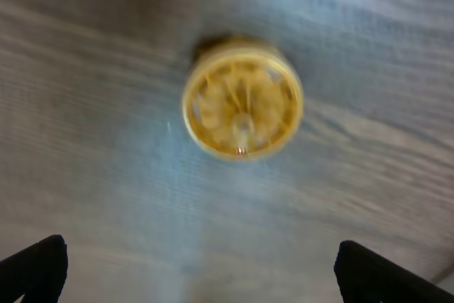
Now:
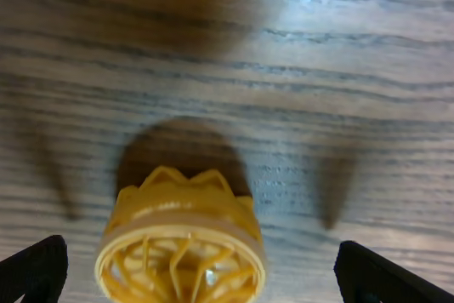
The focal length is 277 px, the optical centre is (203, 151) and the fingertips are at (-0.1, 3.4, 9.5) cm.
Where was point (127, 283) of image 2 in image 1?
[201, 121]
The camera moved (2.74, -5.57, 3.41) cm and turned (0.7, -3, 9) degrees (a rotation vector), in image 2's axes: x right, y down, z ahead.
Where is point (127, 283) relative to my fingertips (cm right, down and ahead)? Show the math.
Same point in image 1: (201, 121)
Lens distortion: small
Without the rotation = (201, 121) rotated by (-0.7, 3, -9) degrees = (211, 124)
Shift in y = 124 - 283 = -159 px
Pixels from centre = 124 - 151 = -27 px
Depth = (focal length * move down - pixels from centre * move ahead) / shift = (277 * (-5.57) - (-27) * 3.41) / (-159) = (-1542.89 - (-92.07)) / (-159) = -1450.82 / (-159) = 9.1 cm
Right of the camera = (x - centre x) * depth / focal length = (127 - 203) * 9.1 / 277 = -2.5 cm
Down from the camera = (y - centre y) * depth / focal length = (283 - 151) * 9.1 / 277 = 4.3 cm
Offset = (right, down, depth) - fingertips = (-2.5, 4.3, 9.1) - (-0.1, 3.4, 9.5) = (-2.4, 0.9, -0.4) cm
Would the fingertips close on that exact spot? maybe
